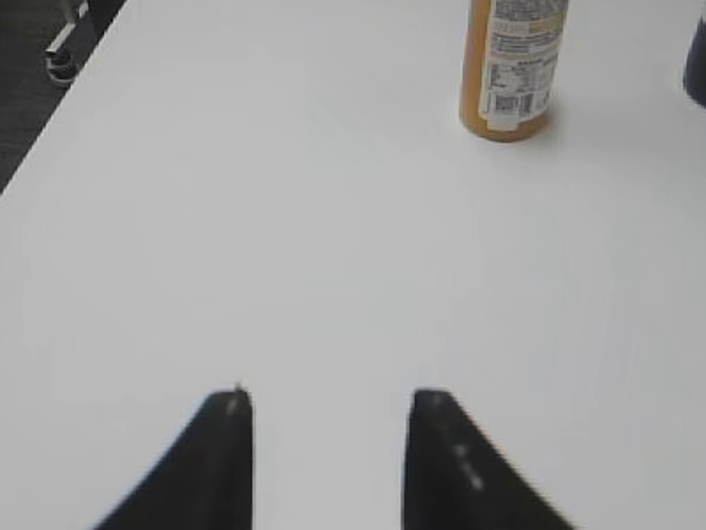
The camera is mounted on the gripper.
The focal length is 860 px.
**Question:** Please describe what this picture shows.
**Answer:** The picture shows a white tabletop with an orange-brown labelled bottle and part of a dark object near its far side, viewed from above a pair of dark gripper fingers.

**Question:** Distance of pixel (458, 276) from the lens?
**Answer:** 0.450 m

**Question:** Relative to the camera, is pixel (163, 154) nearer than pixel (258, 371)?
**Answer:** No

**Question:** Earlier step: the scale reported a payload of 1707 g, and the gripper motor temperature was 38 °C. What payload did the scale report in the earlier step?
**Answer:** 1707 g

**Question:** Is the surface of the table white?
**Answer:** Yes, the surface of the table is white.

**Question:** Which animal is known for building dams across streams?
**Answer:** The beaver is known for building dams across streams.

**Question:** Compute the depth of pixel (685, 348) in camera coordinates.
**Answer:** 0.421 m

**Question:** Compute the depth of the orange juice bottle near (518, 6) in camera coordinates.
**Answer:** 0.449 m

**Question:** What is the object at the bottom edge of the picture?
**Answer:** A dark two-fingered gripper

